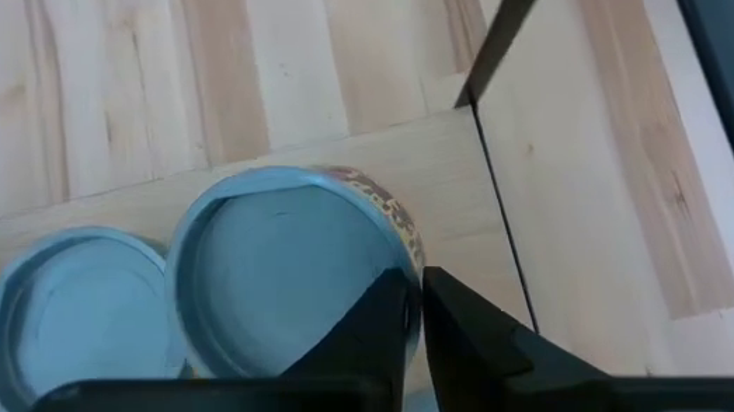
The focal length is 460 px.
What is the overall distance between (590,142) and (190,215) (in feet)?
0.694

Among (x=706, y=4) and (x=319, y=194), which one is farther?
(x=319, y=194)

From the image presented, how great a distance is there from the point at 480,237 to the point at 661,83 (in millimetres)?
148

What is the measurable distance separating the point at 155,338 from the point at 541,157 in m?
0.199

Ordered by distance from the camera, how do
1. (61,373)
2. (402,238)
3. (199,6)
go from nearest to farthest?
(402,238) → (61,373) → (199,6)

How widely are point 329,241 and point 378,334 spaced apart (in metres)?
0.046

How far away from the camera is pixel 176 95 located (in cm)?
25.3

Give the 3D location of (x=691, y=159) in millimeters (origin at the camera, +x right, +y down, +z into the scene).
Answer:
(172, -25, 238)

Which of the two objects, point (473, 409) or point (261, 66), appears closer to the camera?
point (473, 409)

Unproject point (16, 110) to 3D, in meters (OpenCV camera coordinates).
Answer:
(-0.197, -0.054, 0.254)

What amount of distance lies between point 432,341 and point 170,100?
0.220 meters

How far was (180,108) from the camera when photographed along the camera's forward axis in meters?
0.252

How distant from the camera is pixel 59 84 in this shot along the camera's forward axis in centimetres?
25.6

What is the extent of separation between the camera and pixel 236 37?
25.8 cm

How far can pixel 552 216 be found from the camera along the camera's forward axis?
0.235m

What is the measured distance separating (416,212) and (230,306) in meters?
0.098

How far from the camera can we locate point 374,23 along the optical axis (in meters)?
0.257

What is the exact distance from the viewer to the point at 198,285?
119 millimetres

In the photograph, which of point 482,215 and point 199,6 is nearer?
point 482,215

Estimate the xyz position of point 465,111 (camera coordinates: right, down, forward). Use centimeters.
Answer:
(4.4, -4.2, 20.2)

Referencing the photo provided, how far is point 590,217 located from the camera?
23.4cm

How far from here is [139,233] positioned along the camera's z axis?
0.197 metres

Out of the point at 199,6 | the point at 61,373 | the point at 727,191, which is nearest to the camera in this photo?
the point at 61,373
